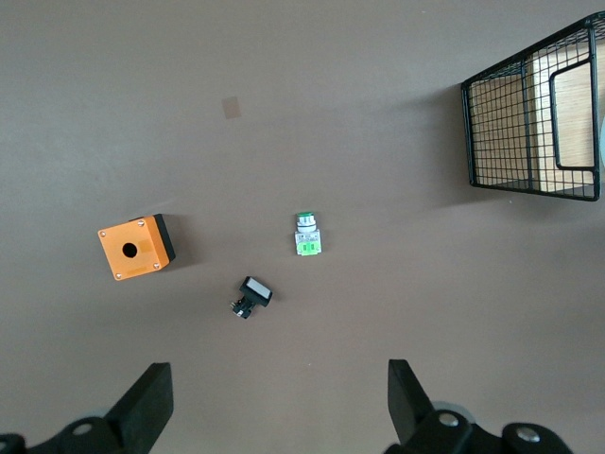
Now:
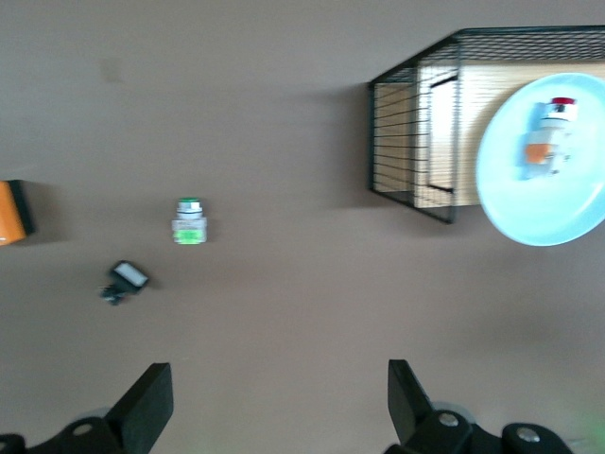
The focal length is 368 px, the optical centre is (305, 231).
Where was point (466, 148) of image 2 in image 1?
[588, 128]
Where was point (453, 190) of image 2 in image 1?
[593, 168]
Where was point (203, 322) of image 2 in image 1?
[324, 327]
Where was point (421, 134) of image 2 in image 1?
[541, 121]
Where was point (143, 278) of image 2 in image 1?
[269, 291]
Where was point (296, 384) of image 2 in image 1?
hidden
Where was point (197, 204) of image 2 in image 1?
[312, 218]
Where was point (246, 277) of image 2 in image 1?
[361, 281]
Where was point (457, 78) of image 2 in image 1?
[589, 60]
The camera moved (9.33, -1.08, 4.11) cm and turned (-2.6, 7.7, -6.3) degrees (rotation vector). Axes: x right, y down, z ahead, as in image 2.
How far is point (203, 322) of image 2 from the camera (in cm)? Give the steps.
Match in image 1: (324, 327)
Lens distortion: small
Corrected for the turn = (324, 327) rotated by (2.6, -7.7, 6.3) degrees = (265, 308)
Parallax in x = 265 - 203 = 62 px
Pixels from centre = 265 - 305 = -40 px
Depth = (focal length × move right - pixels from centre × move ahead) / parallax = (368 × 9.33 - (-40) × 4.11) / 62 = (3433.44 - (-164.4)) / 62 = 3597.84 / 62 = 58.0 cm
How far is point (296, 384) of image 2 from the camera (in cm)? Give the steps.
Match in image 1: hidden, so can't triangulate
Estimated depth ≈ 62.2 cm
